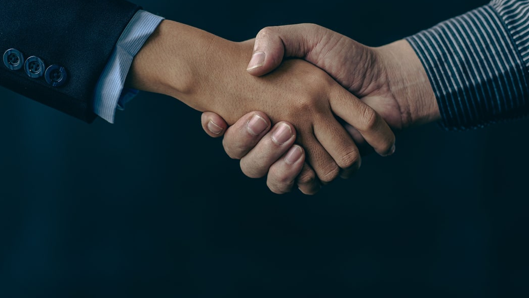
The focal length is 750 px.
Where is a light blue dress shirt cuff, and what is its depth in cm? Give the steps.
Position in the image: (121, 66)
Edges: (101, 117), (146, 11)
Apparent size = √((146 - 101)² + (117 - 11)²) = 115 px
Actual size ≈ 8.8 cm
Depth = focal length × actual size / apparent size = 750 × 8.8 / 115 = 57.4 cm
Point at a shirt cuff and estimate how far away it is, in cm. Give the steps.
Position in the image: (474, 70)
Edges: (443, 21), (505, 119)
Apparent size = √((505 - 443)² + (119 - 21)²) = 116 px
Actual size ≈ 9.8 cm
Depth = focal length × actual size / apparent size = 750 × 9.8 / 116 = 63.4 cm
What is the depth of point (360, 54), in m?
0.638
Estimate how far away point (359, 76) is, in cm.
64.4
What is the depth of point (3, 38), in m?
0.547
